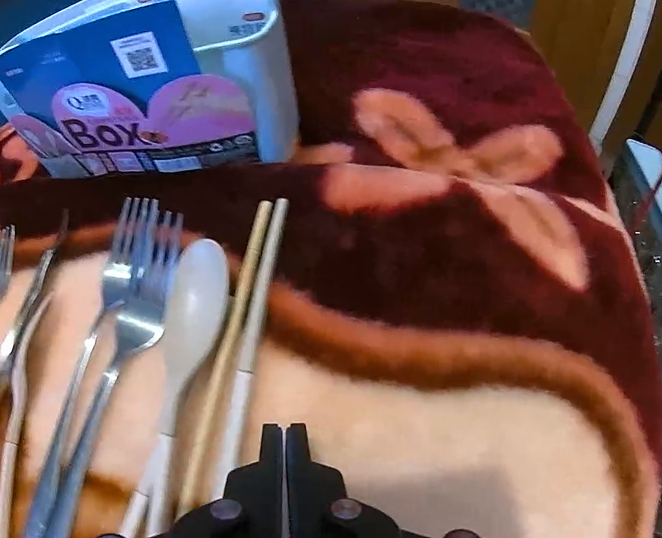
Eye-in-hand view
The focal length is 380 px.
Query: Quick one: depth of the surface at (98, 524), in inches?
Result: Around 4.1 inches
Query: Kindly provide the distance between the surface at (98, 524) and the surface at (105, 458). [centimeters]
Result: Around 2.8 centimeters
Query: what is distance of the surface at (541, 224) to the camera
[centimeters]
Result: Around 17.4 centimeters
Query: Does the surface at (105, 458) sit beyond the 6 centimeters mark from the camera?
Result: Yes
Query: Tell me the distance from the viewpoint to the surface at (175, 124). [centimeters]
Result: Around 17.2 centimeters
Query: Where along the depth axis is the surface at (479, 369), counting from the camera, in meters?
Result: Around 0.136 meters
